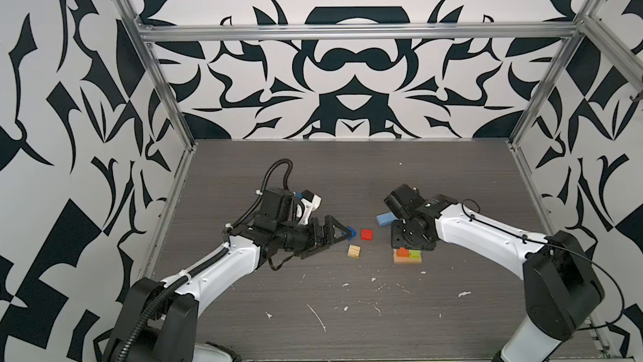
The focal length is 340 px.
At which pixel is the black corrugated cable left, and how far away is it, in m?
(221, 249), 0.571 m
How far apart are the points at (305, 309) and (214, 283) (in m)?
0.398
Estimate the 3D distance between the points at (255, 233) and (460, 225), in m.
0.371
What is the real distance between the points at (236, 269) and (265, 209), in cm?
15.2
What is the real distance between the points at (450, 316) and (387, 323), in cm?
15.9
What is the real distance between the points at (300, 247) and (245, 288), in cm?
25.1
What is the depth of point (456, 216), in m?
0.612
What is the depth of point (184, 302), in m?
0.442
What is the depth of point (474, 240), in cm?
57.3
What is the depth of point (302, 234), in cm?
75.2
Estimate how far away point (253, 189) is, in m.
0.702
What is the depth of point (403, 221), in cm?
82.8
